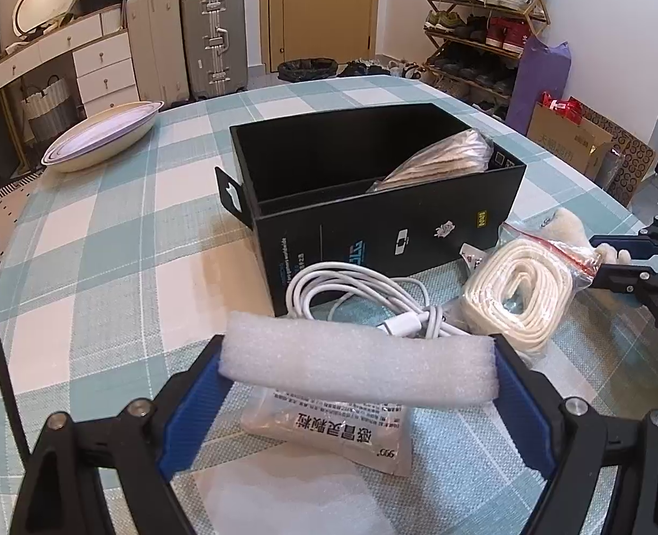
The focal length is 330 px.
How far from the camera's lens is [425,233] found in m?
0.195

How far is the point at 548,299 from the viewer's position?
0.507 feet

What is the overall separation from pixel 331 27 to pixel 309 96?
2.196 meters

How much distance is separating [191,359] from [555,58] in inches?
62.31

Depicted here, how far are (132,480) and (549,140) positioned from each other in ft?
4.749

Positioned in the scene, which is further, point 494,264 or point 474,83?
point 474,83

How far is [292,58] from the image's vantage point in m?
2.135

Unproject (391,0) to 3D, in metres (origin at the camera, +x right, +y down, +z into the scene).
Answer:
(0.428, -2.044, 1.894)

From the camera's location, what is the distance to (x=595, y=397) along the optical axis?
144mm

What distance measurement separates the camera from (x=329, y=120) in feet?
0.793

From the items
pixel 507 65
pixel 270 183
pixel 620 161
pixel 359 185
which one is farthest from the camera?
pixel 507 65

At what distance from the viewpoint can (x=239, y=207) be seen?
19.0 cm

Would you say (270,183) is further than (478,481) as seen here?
Yes

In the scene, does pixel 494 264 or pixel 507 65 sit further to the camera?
pixel 507 65

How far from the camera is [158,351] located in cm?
17.9

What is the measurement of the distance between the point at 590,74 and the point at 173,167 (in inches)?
63.83

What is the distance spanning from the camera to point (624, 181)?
0.950 metres

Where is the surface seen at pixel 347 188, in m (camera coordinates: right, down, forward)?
(0.016, -0.070, 0.291)

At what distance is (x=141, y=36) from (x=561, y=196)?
1.941 meters

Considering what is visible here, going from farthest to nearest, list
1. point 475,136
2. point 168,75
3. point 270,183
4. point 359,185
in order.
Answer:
1. point 168,75
2. point 359,185
3. point 270,183
4. point 475,136

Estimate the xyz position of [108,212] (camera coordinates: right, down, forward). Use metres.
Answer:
(-0.224, -0.051, 0.276)

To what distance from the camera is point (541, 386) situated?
0.075 meters

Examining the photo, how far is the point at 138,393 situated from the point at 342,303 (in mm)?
138
